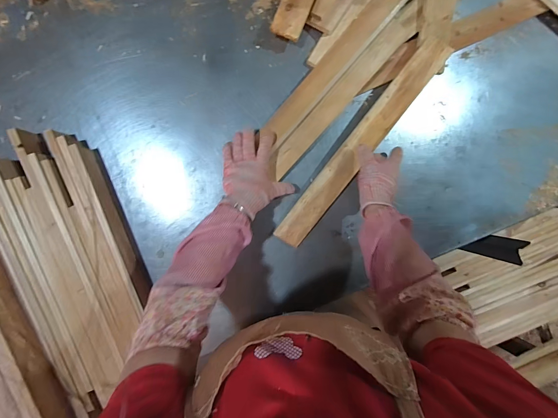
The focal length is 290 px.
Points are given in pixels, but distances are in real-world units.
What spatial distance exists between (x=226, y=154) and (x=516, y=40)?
67.5 centimetres

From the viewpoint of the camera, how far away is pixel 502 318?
87.5cm

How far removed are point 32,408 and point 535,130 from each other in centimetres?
118.9

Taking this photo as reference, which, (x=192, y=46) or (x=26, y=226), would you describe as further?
(x=192, y=46)

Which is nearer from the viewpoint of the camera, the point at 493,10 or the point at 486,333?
the point at 493,10

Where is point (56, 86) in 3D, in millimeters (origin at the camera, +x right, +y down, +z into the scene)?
(-453, -250, 561)

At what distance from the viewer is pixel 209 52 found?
591 millimetres

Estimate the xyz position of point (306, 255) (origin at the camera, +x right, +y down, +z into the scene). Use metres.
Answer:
(0.058, 0.100, 0.627)

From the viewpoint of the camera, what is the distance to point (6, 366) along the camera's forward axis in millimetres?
498

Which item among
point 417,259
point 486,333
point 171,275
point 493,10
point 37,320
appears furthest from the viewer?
point 486,333

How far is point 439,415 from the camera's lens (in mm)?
224

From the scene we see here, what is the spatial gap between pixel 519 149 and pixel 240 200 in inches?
25.35

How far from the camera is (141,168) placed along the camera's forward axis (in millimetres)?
594

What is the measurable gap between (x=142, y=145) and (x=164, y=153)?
46 mm

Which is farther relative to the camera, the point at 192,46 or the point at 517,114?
the point at 517,114

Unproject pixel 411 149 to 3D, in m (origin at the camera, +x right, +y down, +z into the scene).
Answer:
(0.293, -0.133, 0.652)

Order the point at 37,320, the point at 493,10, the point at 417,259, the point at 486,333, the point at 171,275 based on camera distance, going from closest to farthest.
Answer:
the point at 171,275
the point at 417,259
the point at 37,320
the point at 493,10
the point at 486,333

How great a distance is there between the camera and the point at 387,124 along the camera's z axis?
23.77 inches

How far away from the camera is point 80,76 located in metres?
0.565

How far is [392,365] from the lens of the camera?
10.80 inches

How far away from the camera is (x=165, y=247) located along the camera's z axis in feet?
1.982

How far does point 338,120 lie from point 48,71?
60.5 centimetres

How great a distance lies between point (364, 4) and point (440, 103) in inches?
10.55
